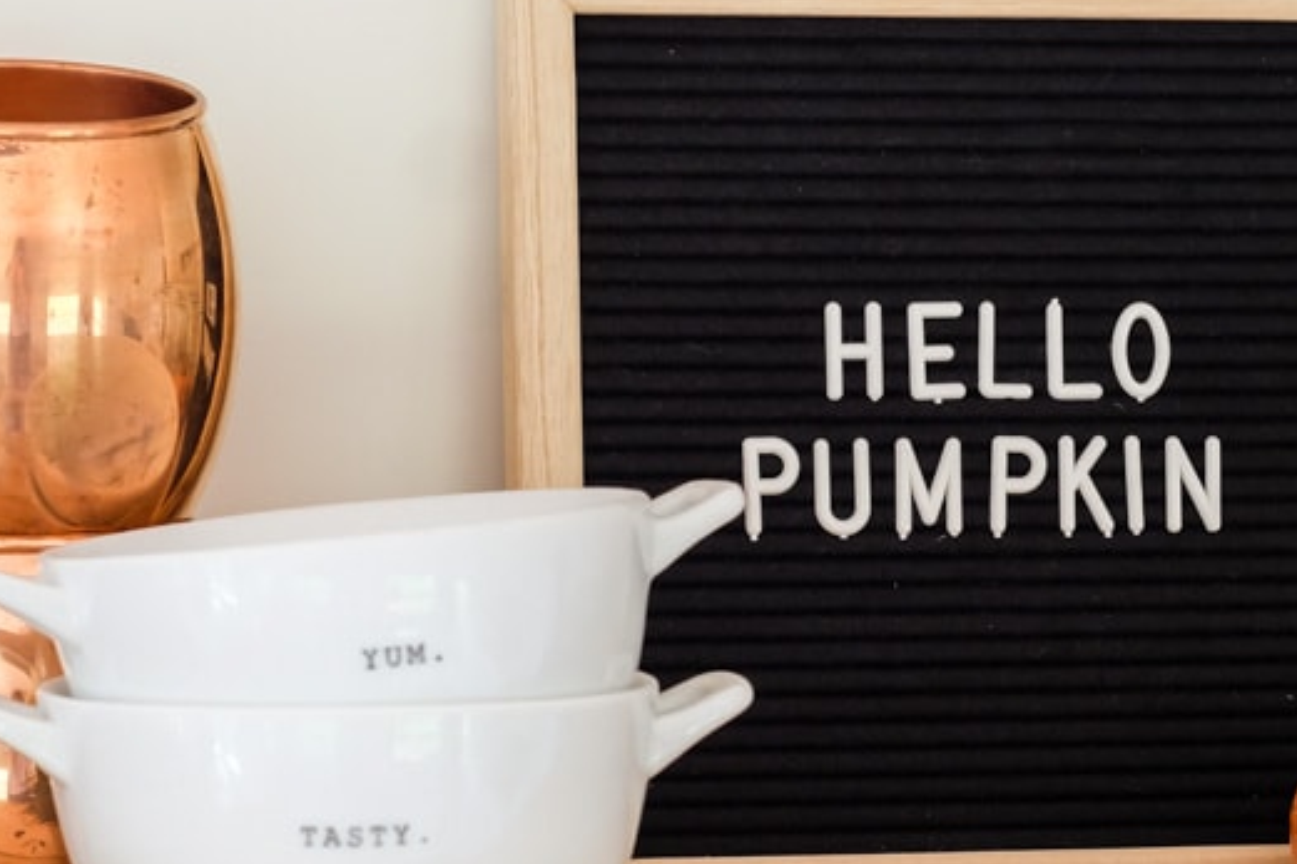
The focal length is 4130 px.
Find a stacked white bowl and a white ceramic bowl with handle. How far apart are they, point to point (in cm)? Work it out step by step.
Stacked white bowl: pixel (357, 743), depth ≈ 93.6 cm
White ceramic bowl with handle: pixel (354, 847), depth ≈ 94.1 cm
Difference in the image plane ≈ 2.4 cm
Depth difference = 94.1 - 93.6 = 0.5 cm
Distance = sqrt(difference in the image plane^2 + depth difference^2) = sqrt(2.4^2 + 0.5^2) = 2.5 cm
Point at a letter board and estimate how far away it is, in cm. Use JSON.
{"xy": [999, 397], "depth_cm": 112.0}
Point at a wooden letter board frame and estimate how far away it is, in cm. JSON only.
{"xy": [982, 11], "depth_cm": 111.7}
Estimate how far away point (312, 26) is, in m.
1.125
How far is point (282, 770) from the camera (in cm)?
93.7
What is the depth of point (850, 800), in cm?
111.7
